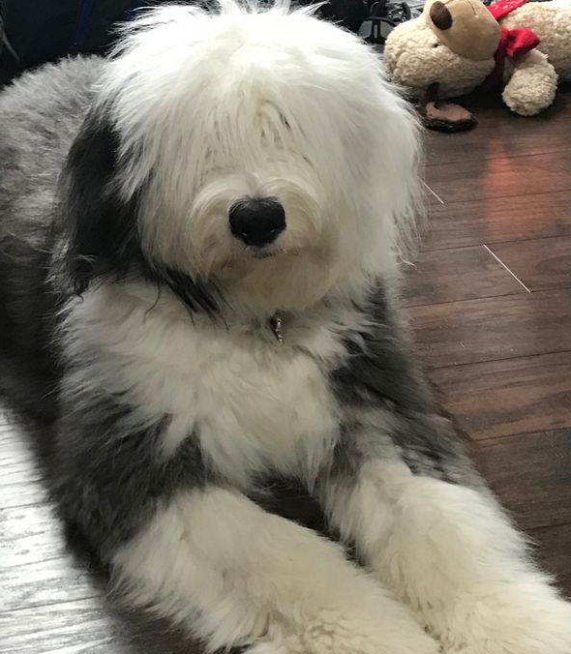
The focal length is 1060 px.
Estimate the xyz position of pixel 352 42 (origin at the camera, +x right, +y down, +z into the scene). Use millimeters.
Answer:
(100, -424, 1593)

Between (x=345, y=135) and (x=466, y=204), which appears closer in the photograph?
(x=345, y=135)

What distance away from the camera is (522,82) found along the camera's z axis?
339cm

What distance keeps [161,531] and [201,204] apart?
1.59 ft

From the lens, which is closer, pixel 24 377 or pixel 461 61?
pixel 24 377

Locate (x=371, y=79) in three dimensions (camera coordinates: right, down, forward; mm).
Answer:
(127, -368, 1593)

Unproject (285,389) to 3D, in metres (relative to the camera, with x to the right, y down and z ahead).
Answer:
(0.00, 0.10, 1.67)

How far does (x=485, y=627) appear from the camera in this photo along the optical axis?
1.40m

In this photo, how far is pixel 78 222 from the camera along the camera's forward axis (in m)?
1.61

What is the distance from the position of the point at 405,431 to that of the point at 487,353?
55 cm

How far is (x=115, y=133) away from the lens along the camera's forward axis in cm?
156

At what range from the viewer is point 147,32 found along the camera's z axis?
1.59 meters

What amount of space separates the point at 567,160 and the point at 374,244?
1620mm

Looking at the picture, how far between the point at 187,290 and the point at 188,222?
15 cm

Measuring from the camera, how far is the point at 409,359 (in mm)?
1833

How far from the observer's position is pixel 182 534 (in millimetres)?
1545

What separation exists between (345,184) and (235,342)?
31 centimetres

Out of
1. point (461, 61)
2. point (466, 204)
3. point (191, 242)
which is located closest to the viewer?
point (191, 242)

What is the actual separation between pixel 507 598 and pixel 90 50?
2583mm

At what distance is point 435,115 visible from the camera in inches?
130

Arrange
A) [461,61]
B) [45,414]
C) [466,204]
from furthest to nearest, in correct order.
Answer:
[461,61], [466,204], [45,414]

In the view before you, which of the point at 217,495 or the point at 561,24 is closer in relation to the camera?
the point at 217,495

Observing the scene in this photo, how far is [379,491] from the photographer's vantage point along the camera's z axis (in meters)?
1.62
